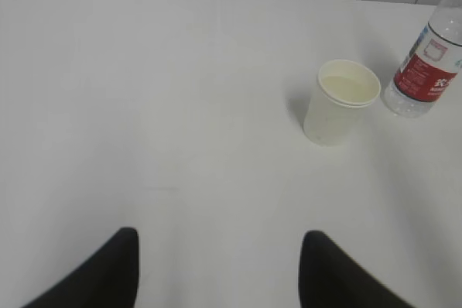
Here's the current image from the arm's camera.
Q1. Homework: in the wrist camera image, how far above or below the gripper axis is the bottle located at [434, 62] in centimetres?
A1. Up by 0.7 centimetres

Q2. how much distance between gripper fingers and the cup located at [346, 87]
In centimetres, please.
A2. 33.7 centimetres

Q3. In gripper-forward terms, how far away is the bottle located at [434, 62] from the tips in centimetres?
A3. 33.4 centimetres

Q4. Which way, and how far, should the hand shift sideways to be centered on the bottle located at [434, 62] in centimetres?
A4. Right by 23.8 centimetres

